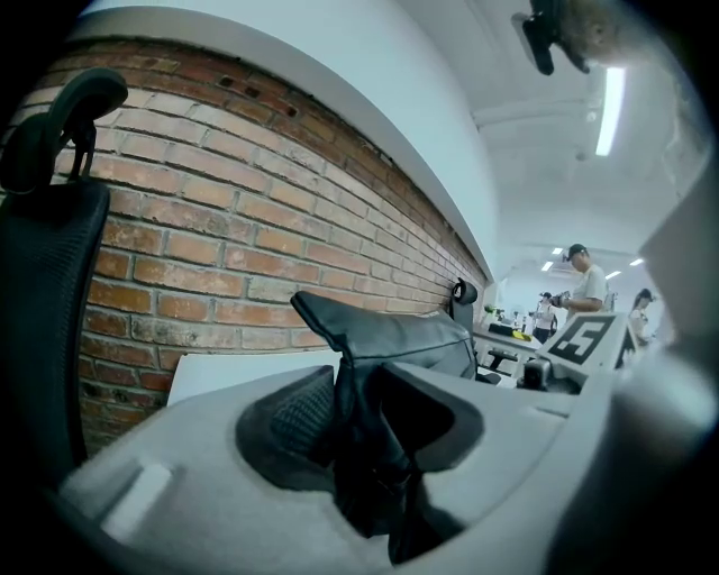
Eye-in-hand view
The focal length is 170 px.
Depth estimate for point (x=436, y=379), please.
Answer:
0.074 m
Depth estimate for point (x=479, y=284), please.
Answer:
1.901 m
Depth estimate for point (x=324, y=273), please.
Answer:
0.452 m
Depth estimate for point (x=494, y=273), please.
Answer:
1.895 m
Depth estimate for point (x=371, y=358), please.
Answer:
0.102 m
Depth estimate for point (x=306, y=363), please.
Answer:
0.421 m
